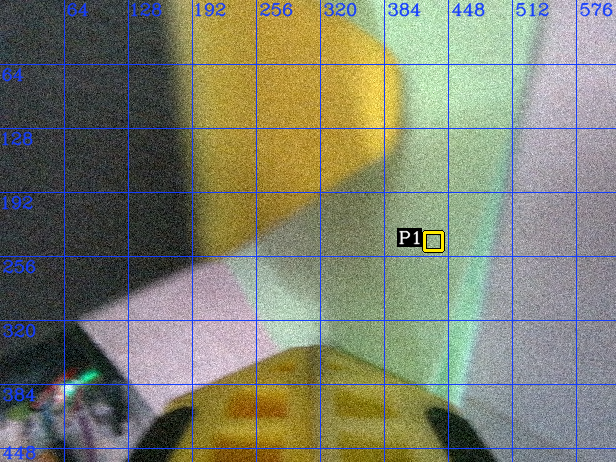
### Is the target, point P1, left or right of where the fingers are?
Right

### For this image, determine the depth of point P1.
2.8 inches

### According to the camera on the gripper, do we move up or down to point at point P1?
Up

